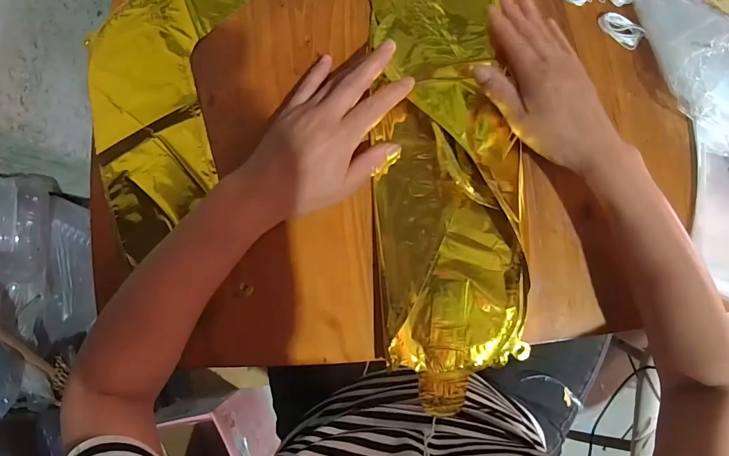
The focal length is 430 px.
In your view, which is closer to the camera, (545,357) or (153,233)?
(153,233)

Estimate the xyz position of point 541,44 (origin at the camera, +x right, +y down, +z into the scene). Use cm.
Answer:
(14.4, -15.6, 31.0)

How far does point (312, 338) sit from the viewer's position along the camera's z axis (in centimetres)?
34.6

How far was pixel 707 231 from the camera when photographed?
1.033 ft

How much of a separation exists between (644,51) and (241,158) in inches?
16.33

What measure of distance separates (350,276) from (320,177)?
8.6 cm

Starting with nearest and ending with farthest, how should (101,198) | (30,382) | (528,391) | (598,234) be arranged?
1. (598,234)
2. (101,198)
3. (528,391)
4. (30,382)

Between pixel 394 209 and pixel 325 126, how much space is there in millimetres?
89

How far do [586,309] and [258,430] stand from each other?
30.64 inches

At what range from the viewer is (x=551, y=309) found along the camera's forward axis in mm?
335

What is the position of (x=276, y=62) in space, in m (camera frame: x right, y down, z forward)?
(-0.082, -0.153, 0.368)

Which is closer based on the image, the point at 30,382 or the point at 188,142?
the point at 188,142

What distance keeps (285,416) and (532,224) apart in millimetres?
409

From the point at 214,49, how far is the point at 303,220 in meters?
0.196

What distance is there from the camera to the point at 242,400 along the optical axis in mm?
891

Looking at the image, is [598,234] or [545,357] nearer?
[598,234]

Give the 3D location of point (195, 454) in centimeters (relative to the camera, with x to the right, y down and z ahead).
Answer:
(-47.4, 60.3, 97.6)

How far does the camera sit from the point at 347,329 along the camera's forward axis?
1.134ft

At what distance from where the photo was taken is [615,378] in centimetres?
97.2

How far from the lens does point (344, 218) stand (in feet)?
1.155

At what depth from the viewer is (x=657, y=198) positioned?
10.32 inches

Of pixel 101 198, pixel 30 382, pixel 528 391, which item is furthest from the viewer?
pixel 30 382

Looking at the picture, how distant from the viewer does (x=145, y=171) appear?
36.7 centimetres
